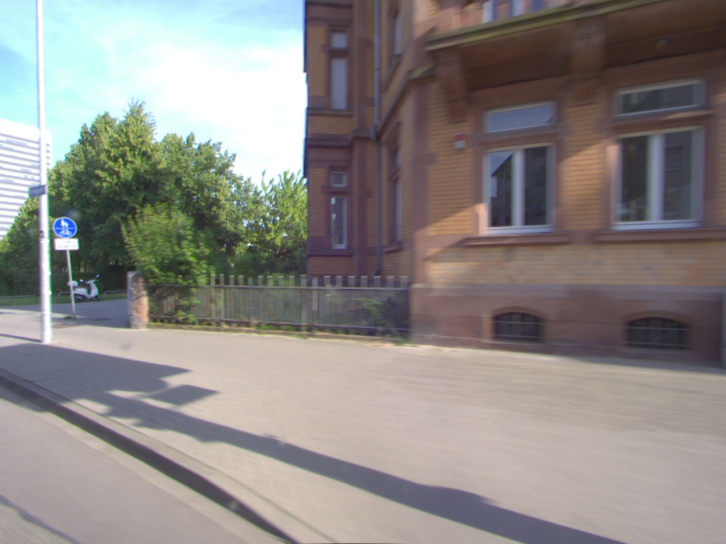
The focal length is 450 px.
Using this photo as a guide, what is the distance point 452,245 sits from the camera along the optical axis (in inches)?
312

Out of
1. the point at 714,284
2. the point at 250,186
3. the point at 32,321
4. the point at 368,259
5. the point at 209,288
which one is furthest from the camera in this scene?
the point at 250,186

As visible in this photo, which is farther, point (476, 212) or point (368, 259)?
point (368, 259)

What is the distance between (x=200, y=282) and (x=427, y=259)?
17.4 ft

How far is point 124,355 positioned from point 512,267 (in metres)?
6.64

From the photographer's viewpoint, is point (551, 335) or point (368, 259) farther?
point (368, 259)

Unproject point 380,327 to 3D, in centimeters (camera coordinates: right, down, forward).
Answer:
(32, 103, 853)

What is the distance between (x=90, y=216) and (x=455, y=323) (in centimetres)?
2993

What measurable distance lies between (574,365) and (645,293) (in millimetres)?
1546

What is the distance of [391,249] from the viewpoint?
9777 millimetres

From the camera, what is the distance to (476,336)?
7688mm

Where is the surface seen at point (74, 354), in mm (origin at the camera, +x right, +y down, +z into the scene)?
(-4871, 1345, 7353)

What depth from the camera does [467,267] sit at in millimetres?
7836

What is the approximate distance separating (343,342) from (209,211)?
88.0ft

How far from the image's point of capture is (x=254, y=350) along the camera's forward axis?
7.62 meters

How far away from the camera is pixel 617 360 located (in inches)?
265

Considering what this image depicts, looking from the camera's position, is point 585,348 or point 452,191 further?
point 452,191

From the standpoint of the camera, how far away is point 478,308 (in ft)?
25.2

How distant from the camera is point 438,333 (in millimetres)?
7941

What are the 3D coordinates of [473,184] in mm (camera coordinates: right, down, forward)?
(1892, -1457, 7785)

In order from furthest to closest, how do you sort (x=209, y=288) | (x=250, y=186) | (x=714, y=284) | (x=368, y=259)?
(x=250, y=186) > (x=368, y=259) > (x=209, y=288) > (x=714, y=284)

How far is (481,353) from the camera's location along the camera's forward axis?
7.27 m

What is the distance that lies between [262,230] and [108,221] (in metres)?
17.5
